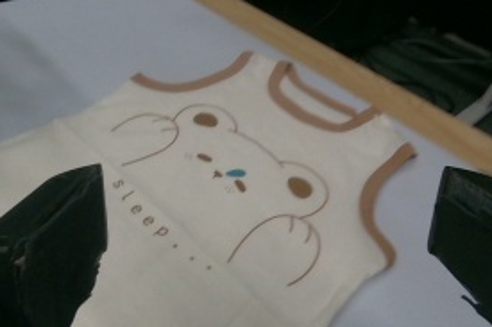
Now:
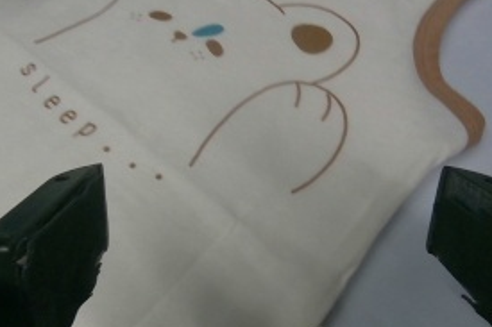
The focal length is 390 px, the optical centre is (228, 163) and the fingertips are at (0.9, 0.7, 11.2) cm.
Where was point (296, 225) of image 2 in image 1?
[290, 306]
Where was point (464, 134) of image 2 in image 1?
[384, 261]
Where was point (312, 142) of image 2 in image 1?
[299, 255]
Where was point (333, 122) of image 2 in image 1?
[312, 244]
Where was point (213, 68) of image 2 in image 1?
[240, 200]
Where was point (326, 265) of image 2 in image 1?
out of view
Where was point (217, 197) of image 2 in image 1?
[244, 284]
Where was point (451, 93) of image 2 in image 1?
[379, 235]
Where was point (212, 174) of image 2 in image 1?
[241, 269]
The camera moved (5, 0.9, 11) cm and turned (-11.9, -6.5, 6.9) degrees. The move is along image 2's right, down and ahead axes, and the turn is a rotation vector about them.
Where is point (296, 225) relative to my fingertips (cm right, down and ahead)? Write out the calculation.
In image 1: (290, 306)
Lens distortion: small
Corrected for the turn = (290, 306) rotated by (11.9, 6.5, -6.9) degrees = (344, 211)
Shift in x = 344 - 296 = 48 px
Pixels from centre = 344 - 228 = 116 px
Depth = (focal length · move right - pixels from centre · move ahead) / shift = (390 · 5 - 116 · 11) / 48 = (1950 - 1276) / 48 = 674 / 48 = 14.0 cm
Right of the camera = (x - centre x) · depth / focal length = (296 - 228) · 14.0 / 390 = 2.4 cm
Down from the camera = (y - centre y) · depth / focal length = (225 - 163) · 14.0 / 390 = 2.2 cm
Offset = (right, down, depth) - fingertips = (2.4, 2.2, 14.0) - (0.9, 0.7, 11.2) = (1.5, 1.5, 2.8) cm
Between the fingers? no
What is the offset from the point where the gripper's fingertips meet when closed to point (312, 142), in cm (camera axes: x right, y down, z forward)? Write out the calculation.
In image 1: (299, 255)
Lens distortion: small
Corrected for the turn = (299, 255) rotated by (11.9, 6.5, -6.9) degrees = (349, 162)
Shift in x = 349 - 312 = 37 px
Pixels from centre = 349 - 228 = 121 px
Depth = (focal length · move right - pixels from centre · move ahead) / shift = (390 · 5 - 121 · 11) / 37 = (1950 - 1331) / 37 = 619 / 37 = 16.7 cm
Right of the camera = (x - centre x) · depth / focal length = (312 - 228) · 16.7 / 390 = 3.6 cm
Down from the camera = (y - centre y) · depth / focal length = (142 - 163) · 16.7 / 390 = -0.9 cm
Offset = (right, down, depth) - fingertips = (3.6, -0.9, 16.7) - (0.9, 0.7, 11.2) = (2.7, -1.6, 5.5) cm
Between the fingers? no
